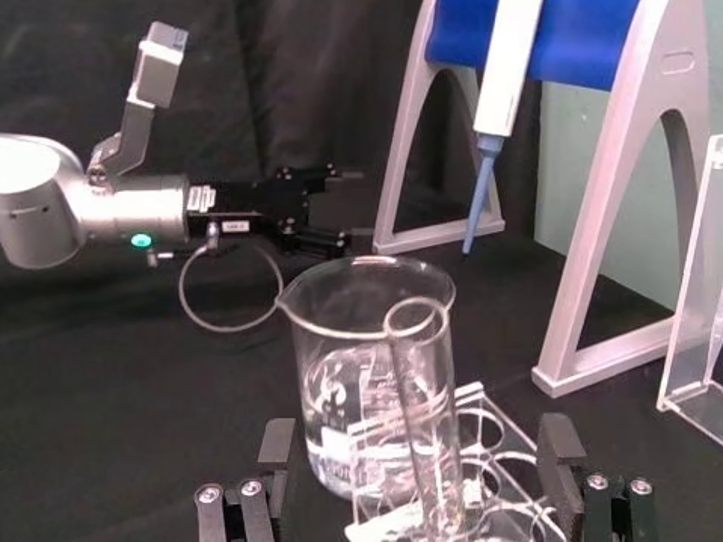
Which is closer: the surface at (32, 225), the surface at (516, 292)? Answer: The surface at (32, 225).
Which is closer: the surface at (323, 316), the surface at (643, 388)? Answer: The surface at (323, 316).
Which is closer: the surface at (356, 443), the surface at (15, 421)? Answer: The surface at (356, 443).
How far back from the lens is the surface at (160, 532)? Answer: Roughly 34.0 centimetres.
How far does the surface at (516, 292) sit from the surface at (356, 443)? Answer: Roughly 30.7 centimetres.
